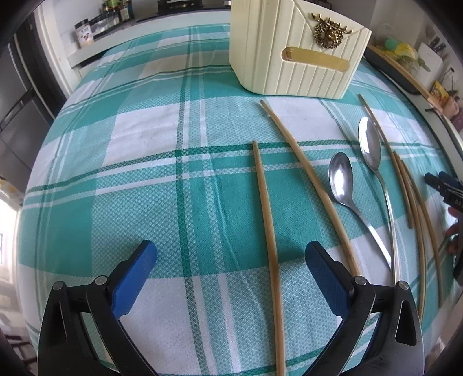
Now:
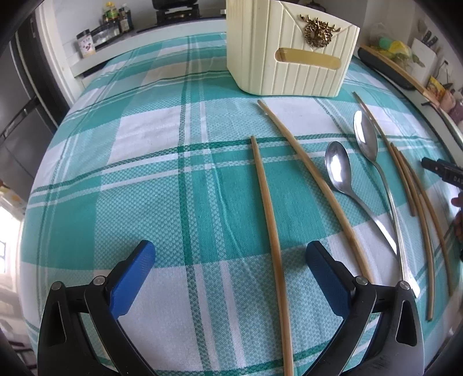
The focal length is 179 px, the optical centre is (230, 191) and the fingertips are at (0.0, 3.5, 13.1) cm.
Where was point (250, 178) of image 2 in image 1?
[250, 187]
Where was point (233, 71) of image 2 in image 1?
[236, 67]
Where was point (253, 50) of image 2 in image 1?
[259, 47]
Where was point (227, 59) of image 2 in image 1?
[230, 53]
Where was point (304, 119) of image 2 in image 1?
[308, 123]
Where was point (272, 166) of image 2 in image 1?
[273, 174]
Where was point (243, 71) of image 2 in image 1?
[247, 68]
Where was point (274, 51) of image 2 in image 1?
[281, 49]
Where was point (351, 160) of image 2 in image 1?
[354, 169]
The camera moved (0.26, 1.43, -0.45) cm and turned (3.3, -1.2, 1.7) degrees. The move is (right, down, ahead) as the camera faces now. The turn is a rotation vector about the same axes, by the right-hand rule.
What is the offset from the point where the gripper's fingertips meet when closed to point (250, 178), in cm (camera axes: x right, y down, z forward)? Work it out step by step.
In image 1: (250, 187)
Lens distortion: small
With the camera's turn undone = (250, 187) rotated by (-3.3, 1.2, -1.7) degrees = (254, 197)
Parallax in y = 197 - 178 = 19 px
Pixels from centre = 197 - 191 = 6 px
Depth = (focal length * move down - pixels from centre * move ahead) / parallax = (179 * 1.43 - 6 * (-0.45)) / 19 = (255.97 - (-2.7)) / 19 = 258.67 / 19 = 13.6 cm
Right of the camera = (x - centre x) * depth / focal length = (250 - 230) * 13.6 / 179 = 1.5 cm
Down from the camera = (y - centre y) * depth / focal length = (178 - 191) * 13.6 / 179 = -1.0 cm
Offset = (right, down, depth) - fingertips = (1.5, -1.0, 13.6) - (0.0, 3.5, 13.1) = (1.5, -4.5, 0.5) cm
Between the fingers? no
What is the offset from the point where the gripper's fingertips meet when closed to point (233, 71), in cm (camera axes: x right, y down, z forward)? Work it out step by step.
In image 1: (236, 67)
Lens distortion: noticeable, but triangulation still works here
With the camera's turn undone = (236, 67) rotated by (-3.3, 1.2, -1.7) degrees = (236, 81)
Parallax in y = 81 - 71 = 10 px
Pixels from centre = 81 - 191 = -110 px
Depth = (focal length * move down - pixels from centre * move ahead) / parallax = (179 * 1.43 - (-110) * (-0.45)) / 10 = (255.97 - 49.5) / 10 = 206.47 / 10 = 20.6 cm
Right of the camera: about 0.5 cm
Down from the camera: about -16.5 cm
Offset = (right, down, depth) - fingertips = (0.5, -16.5, 20.6) - (0.0, 3.5, 13.1) = (0.5, -20.0, 7.5) cm
Between the fingers? no
